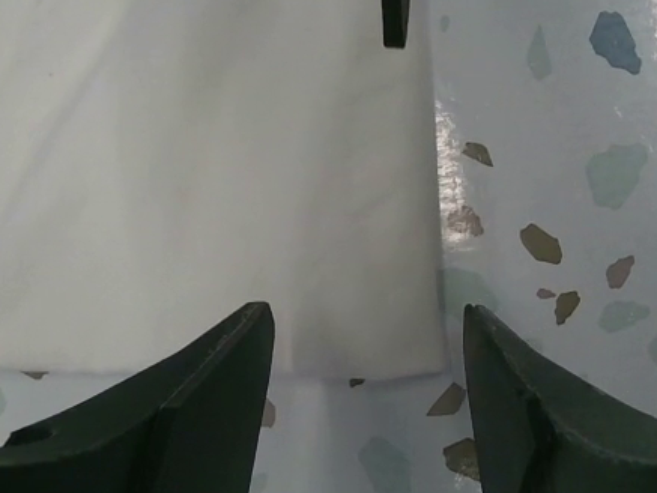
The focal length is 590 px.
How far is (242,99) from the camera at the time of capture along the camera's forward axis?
0.631 feet

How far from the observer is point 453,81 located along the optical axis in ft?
0.556

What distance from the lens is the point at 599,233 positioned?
0.158m

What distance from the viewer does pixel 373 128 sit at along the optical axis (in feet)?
0.585

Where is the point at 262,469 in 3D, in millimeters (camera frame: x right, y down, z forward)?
(-21, 72, 196)

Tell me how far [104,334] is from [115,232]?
3.5 cm

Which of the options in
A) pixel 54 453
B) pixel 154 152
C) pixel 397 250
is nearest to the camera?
pixel 54 453

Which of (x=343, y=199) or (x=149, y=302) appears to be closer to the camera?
(x=343, y=199)

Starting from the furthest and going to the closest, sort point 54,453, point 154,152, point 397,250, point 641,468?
1. point 154,152
2. point 397,250
3. point 54,453
4. point 641,468

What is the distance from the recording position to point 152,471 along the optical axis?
78 mm

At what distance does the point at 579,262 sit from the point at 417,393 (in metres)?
0.062

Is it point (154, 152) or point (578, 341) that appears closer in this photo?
point (578, 341)

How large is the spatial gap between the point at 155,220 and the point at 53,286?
0.155 feet

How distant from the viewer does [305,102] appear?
18.5cm

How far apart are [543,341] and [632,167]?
0.056m

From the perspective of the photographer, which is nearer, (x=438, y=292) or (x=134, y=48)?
(x=438, y=292)

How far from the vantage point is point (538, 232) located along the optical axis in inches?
6.44

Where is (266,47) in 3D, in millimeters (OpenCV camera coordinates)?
(-19, -64, 189)

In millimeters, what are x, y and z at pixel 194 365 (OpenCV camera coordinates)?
(-23, 20, 105)

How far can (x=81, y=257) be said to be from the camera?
0.215 meters

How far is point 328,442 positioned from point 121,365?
77 mm

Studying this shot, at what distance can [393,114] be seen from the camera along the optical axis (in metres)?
0.176

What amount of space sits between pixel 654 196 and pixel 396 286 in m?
0.079
